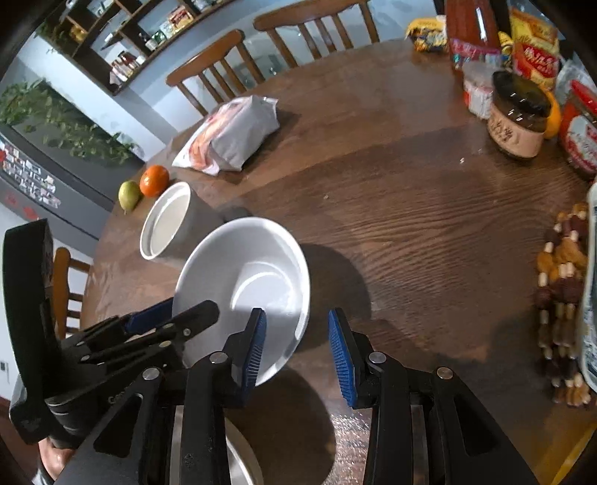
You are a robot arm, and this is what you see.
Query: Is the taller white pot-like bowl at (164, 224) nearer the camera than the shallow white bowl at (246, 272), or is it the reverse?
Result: The shallow white bowl is closer to the camera.
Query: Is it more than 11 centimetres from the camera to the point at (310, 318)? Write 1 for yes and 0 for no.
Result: 1
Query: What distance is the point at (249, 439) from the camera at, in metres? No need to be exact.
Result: The point at (249, 439) sits about 0.14 metres away.
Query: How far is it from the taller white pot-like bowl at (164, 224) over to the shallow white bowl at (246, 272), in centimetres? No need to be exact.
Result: 12 centimetres
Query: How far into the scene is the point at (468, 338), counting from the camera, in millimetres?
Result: Roughly 110 millimetres.
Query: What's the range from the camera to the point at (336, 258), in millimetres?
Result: Looks like 174 millimetres.
